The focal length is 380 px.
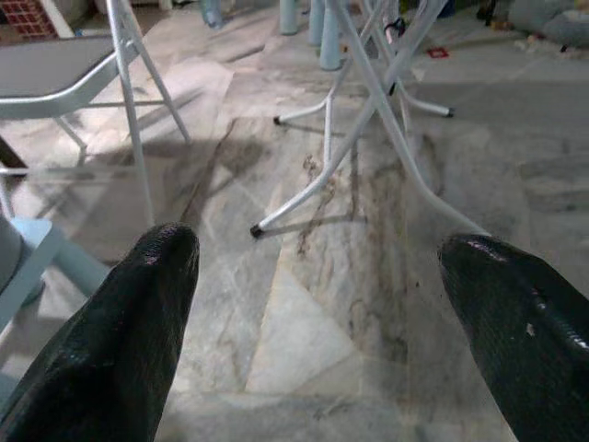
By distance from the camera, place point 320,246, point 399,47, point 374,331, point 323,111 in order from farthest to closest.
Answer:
1. point 323,111
2. point 320,246
3. point 374,331
4. point 399,47

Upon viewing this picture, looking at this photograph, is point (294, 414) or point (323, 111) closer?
point (294, 414)

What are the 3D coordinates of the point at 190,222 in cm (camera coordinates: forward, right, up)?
(100.8, -29.4, 0.0)

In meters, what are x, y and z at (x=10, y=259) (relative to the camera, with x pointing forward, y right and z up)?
(0.598, -0.465, -0.058)

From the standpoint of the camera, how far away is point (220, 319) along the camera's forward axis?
0.827 metres

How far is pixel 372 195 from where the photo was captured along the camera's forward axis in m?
1.023

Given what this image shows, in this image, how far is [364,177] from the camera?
107.0cm

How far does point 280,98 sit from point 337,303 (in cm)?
83.9

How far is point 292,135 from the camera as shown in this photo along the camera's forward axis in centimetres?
121.8

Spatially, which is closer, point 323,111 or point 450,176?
point 450,176

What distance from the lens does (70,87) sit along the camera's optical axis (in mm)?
729

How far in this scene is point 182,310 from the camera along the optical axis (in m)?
0.087

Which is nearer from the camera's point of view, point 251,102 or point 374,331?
point 374,331

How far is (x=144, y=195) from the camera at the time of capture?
929mm

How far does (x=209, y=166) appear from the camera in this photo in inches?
45.18

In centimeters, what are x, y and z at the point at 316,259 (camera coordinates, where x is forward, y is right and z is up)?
(90.6, 4.1, -8.8)

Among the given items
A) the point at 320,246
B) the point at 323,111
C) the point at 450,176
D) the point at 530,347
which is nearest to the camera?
the point at 530,347

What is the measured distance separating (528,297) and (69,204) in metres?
1.237

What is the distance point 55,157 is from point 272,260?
0.865 m

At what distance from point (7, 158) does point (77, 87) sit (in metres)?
0.593

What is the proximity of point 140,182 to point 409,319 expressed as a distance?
0.707 metres

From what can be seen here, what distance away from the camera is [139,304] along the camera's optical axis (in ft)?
0.212

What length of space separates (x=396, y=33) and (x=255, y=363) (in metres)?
0.770
